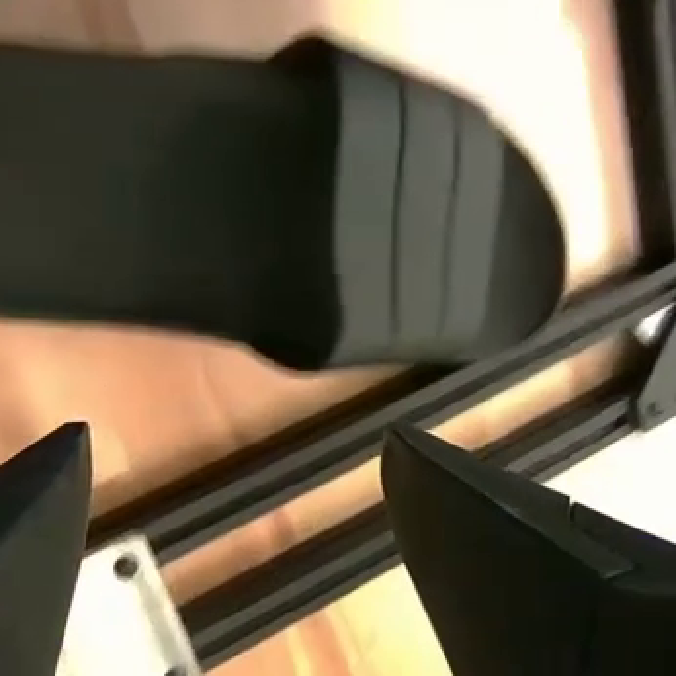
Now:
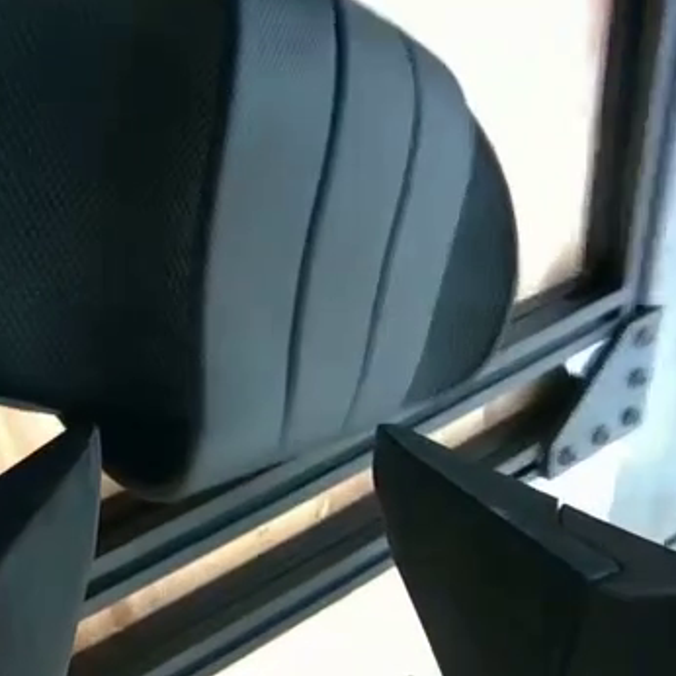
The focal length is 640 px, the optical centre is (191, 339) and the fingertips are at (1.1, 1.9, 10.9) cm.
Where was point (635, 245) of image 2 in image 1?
out of view
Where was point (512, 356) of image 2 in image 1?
[581, 320]
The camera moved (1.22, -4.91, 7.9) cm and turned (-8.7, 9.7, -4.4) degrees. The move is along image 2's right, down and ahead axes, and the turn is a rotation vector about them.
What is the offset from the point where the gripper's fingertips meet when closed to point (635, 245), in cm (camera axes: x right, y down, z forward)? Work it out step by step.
Same point in image 1: out of view, so can't triangulate
Depth ≈ 24.3 cm
Right of the camera ≈ 17.1 cm
Down from the camera ≈ -3.6 cm
From the fingertips = (right, down, depth) − fingertips = (17.1, -3.6, 24.3) − (1.1, 1.9, 10.9) = (16.0, -5.5, 13.4) cm
Between the fingers? no
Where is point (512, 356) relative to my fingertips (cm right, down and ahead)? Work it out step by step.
Same point in image 1: (581, 320)
Lens distortion: small
Corrected for the turn = (581, 320) rotated by (8.7, -9.7, 4.4) degrees = (453, 251)
Parallax in y = 251 − 356 = -105 px
Pixels from centre = 251 − 339 = -88 px
Depth = (focal length × move down − pixels from centre × move ahead) / parallax = (640 × (-4.91) − (-88) × 7.9) / (-105) = (-3142.4 − (-695.2)) / (-105) = -2447.2 / (-105) = 23.3 cm
Right of the camera ≈ 11.9 cm
Down from the camera ≈ 0.6 cm
From the fingertips = (right, down, depth) − fingertips = (11.9, 0.6, 23.3) − (1.1, 1.9, 10.9) = (10.8, -1.3, 12.4) cm
Between the fingers? no
